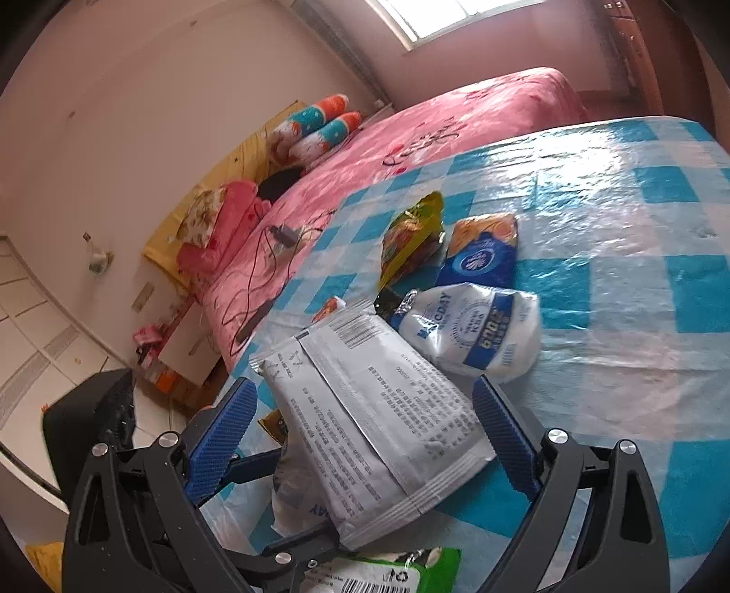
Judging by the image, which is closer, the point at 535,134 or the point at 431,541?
the point at 431,541

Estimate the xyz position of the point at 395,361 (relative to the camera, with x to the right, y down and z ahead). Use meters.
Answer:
(0.016, 0.035, 0.148)

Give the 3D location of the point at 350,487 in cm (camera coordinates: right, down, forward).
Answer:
(-0.7, 8.4, 10.5)

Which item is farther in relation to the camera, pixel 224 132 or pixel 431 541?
pixel 224 132

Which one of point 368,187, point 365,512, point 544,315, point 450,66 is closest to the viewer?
point 365,512

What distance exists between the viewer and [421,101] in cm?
229.8

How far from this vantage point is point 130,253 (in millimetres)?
1621

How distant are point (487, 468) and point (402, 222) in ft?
0.687

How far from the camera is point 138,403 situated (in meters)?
1.411

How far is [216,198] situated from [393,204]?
5.090ft

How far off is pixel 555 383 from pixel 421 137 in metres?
0.945

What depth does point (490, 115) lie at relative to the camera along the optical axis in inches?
25.24

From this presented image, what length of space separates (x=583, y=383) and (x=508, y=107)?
33.95 inches

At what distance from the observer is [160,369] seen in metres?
1.618

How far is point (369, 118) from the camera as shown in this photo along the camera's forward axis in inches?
86.20

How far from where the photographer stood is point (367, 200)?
0.448 meters

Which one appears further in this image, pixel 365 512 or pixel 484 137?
pixel 484 137

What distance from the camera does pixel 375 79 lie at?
2.308 metres

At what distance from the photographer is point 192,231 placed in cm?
150.4

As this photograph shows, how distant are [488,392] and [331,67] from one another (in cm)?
335.2

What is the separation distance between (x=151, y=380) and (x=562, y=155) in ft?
7.803

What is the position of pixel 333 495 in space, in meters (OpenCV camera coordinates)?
(-0.014, 0.089, 0.104)

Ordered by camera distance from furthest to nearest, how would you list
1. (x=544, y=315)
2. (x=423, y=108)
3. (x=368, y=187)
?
(x=423, y=108) > (x=368, y=187) > (x=544, y=315)
